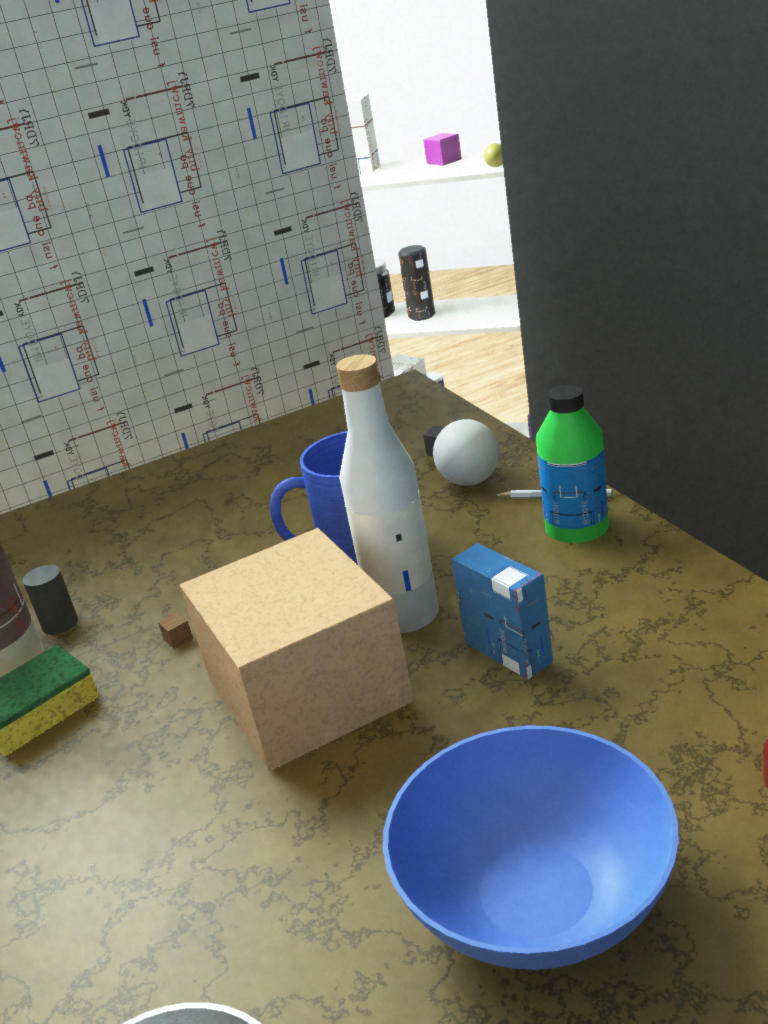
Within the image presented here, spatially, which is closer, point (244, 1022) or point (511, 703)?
point (244, 1022)

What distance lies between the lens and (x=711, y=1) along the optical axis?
91.3 centimetres

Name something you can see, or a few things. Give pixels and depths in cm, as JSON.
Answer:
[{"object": "bowl", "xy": [531, 845], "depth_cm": 65.7}, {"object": "box", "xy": [503, 609], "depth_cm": 78.2}]

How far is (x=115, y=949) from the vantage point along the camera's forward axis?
64.6cm

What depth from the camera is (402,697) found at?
791mm

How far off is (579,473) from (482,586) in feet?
0.586

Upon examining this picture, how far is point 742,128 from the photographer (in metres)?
0.933

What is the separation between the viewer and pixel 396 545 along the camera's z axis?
833 millimetres

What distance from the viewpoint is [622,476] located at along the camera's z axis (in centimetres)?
132.1

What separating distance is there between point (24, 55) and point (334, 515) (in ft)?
2.036

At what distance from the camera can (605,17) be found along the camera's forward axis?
1.044 metres

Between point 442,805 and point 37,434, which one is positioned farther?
point 37,434

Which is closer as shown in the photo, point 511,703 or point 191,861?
point 191,861

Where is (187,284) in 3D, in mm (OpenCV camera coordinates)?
(-240, -278, 1286)

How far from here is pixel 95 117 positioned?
3.831 ft

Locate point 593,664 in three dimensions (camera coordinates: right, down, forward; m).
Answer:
(0.159, 0.116, 0.802)

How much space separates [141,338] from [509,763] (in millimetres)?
809

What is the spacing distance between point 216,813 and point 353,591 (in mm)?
182
